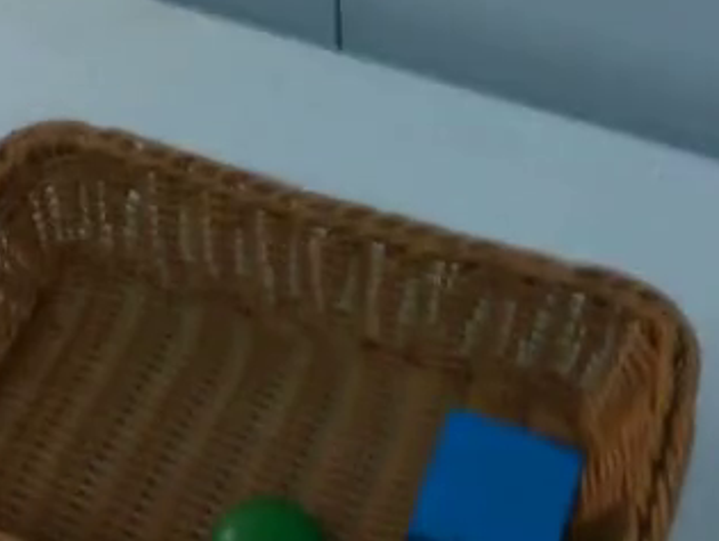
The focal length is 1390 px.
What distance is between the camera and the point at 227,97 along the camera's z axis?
0.674 m

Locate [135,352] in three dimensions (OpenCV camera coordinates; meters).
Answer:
(-0.091, 0.033, 0.565)

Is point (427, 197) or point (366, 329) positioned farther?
point (427, 197)

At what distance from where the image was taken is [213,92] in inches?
26.63

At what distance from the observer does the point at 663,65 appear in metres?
0.655

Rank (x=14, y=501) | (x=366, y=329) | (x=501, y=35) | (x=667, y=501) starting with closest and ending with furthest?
(x=667, y=501) → (x=14, y=501) → (x=366, y=329) → (x=501, y=35)

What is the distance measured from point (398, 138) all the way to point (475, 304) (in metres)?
0.139

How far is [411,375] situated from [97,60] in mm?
245

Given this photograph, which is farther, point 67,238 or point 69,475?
point 67,238

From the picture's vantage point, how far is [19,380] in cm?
55.8

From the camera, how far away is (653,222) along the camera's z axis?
2.054 feet

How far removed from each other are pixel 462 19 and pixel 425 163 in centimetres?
8.2

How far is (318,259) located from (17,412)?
0.133m

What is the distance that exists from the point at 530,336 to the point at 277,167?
16.4cm

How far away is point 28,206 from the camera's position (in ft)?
1.871

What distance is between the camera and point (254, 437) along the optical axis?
0.540 metres

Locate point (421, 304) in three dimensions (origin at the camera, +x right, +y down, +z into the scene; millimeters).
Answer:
(25, 14, 552)

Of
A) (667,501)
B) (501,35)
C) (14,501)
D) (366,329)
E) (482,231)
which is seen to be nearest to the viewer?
(667,501)

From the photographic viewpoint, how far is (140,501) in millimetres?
523

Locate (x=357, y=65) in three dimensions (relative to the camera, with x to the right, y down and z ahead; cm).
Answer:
(-0.1, -10.1, 68.7)

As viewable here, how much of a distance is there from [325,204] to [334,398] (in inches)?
3.05

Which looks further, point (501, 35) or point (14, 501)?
point (501, 35)

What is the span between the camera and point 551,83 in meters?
0.692
